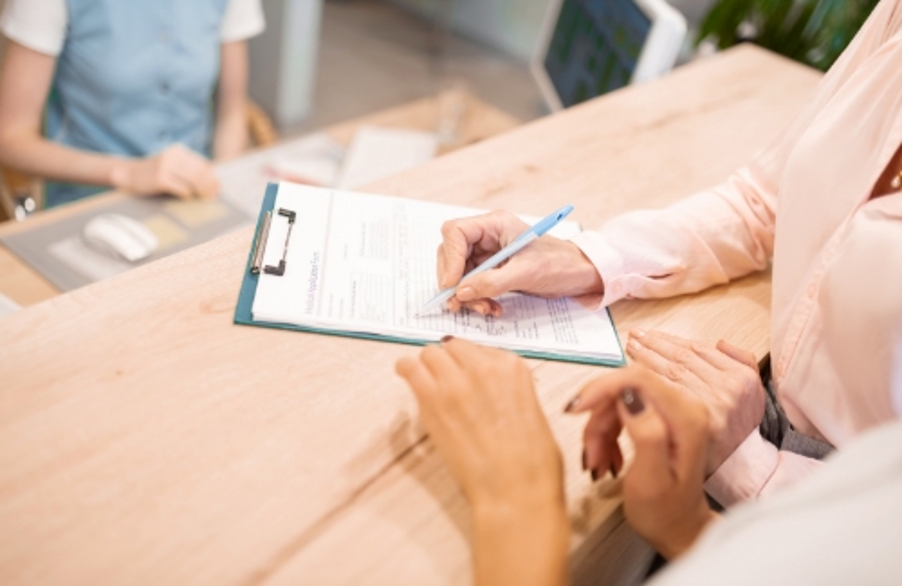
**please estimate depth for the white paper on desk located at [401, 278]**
28.8 inches

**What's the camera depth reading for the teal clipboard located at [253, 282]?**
27.5 inches

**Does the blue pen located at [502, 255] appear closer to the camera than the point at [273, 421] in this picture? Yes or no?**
No

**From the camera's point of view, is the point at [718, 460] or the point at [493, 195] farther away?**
The point at [493, 195]

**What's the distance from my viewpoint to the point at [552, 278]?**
29.1 inches

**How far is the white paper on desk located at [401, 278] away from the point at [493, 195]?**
6.6 inches

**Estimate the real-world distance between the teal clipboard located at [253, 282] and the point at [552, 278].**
8.6 inches

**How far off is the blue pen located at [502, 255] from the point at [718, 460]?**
8.1 inches

